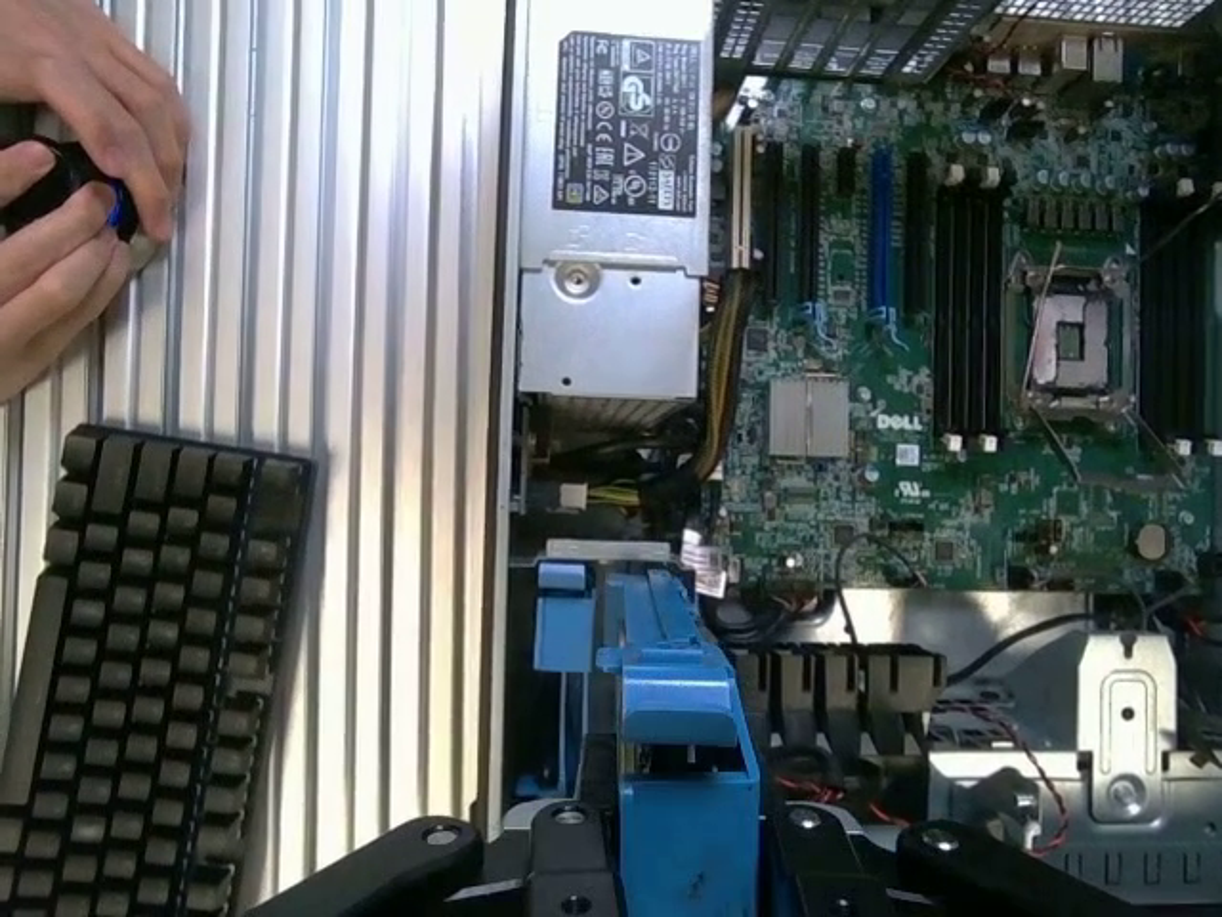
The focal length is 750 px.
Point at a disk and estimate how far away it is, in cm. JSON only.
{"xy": [669, 717], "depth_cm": 10.6}
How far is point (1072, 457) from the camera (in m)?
0.420
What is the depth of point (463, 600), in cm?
41.9
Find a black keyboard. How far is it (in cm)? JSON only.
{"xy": [155, 669], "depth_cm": 36.9}
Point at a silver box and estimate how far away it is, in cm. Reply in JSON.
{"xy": [611, 213], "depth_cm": 25.9}
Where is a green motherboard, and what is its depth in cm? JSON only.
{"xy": [955, 344], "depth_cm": 41.5}
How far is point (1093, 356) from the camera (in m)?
0.421
